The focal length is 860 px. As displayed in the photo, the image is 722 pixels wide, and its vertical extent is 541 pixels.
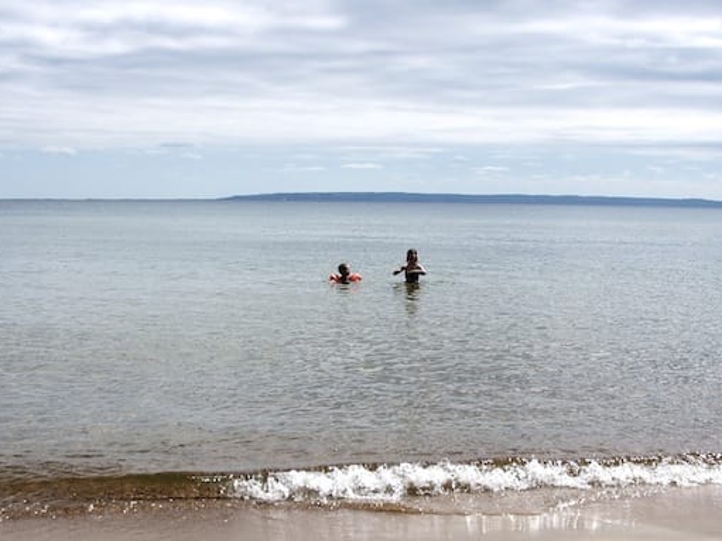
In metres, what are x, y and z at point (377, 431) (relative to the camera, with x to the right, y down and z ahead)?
(0.29, 2.77, 14.79)

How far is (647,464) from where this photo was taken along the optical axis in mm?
13102

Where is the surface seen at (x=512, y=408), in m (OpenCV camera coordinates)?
(2.89, 2.65, 16.39)

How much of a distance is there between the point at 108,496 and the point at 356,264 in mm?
45092

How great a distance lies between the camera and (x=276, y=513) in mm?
10966

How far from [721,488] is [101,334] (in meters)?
18.0

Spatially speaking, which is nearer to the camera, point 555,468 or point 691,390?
point 555,468

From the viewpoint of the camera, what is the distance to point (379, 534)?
10147 millimetres

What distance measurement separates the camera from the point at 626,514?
10917 millimetres

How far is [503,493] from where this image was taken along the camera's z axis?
11774 millimetres

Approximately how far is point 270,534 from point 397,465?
312cm

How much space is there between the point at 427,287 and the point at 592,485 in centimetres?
2668

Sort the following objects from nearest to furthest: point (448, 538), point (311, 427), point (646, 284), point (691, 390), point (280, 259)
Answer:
point (448, 538)
point (311, 427)
point (691, 390)
point (646, 284)
point (280, 259)

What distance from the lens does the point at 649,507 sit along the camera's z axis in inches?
442

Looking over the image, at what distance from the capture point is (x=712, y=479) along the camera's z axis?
12419 millimetres

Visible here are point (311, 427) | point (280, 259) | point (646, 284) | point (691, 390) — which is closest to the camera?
point (311, 427)

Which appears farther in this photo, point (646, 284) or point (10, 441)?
point (646, 284)

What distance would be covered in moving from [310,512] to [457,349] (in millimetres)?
12014

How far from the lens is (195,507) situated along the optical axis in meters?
11.2

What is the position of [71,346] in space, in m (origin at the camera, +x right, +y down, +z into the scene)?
(-7.50, 1.98, 22.59)

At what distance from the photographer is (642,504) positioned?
11320 millimetres

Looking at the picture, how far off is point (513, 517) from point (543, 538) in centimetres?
79

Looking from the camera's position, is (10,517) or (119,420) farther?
(119,420)
